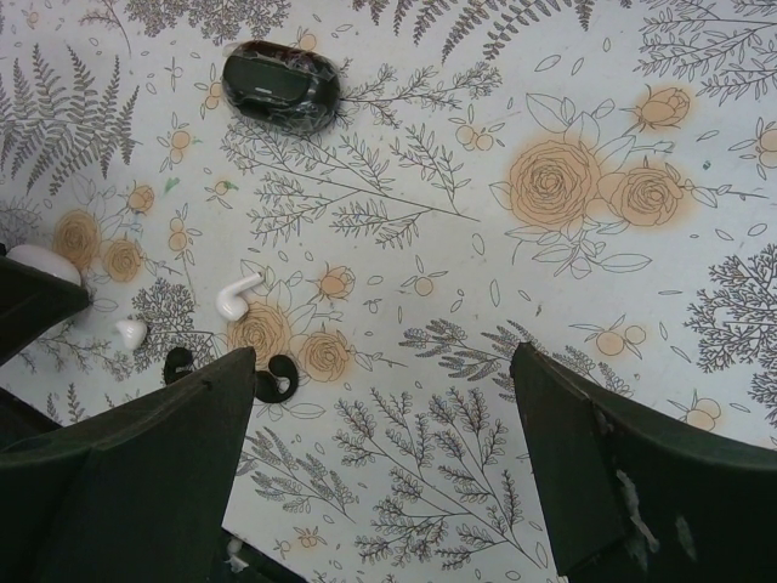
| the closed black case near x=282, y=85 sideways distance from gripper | 0.05 meters to the left. |
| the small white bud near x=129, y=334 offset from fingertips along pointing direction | 0.08 meters. |
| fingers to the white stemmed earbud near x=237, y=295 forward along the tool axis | 0.09 meters. |
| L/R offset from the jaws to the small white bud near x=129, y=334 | 0.15 meters to the left. |
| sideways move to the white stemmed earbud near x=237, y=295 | 0.08 meters to the left. |
